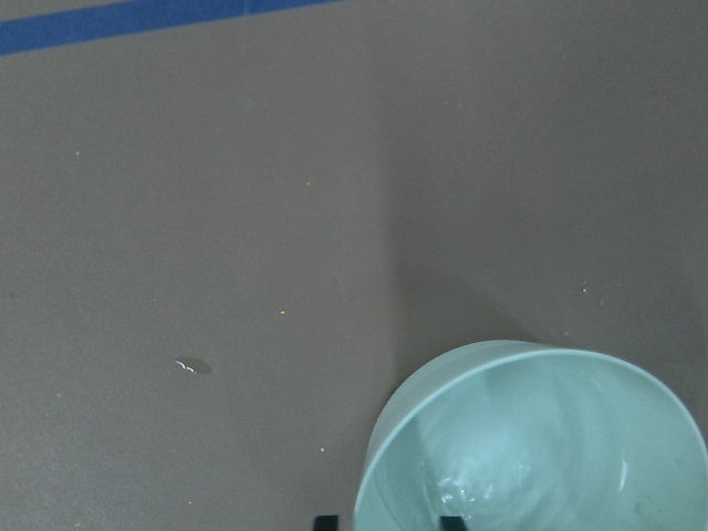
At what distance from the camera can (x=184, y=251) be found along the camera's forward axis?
187mm

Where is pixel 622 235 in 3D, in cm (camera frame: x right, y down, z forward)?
(10.6, -1.3, 20.3)

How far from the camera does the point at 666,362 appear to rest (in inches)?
8.45

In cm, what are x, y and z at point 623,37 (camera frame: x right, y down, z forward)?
(10.0, -8.5, 18.9)

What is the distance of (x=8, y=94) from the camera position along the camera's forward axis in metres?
0.17

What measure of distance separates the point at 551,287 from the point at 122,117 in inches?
6.73

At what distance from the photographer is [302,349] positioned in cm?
19.8

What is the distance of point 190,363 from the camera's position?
194 mm

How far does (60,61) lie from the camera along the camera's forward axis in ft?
0.56

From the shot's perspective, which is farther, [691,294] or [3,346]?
[691,294]

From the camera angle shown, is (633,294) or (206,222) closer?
(206,222)

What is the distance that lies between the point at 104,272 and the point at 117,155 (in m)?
0.04

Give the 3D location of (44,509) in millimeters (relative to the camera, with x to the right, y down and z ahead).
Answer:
(-120, 94, 198)

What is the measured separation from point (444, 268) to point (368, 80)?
0.245ft

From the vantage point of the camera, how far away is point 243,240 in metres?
0.19

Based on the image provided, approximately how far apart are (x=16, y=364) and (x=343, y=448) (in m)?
0.13

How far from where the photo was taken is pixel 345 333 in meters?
0.20

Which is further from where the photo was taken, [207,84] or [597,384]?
[597,384]

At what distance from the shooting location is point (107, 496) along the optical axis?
0.20 metres

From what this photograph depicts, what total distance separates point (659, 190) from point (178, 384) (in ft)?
0.66

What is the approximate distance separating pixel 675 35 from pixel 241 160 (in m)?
0.17
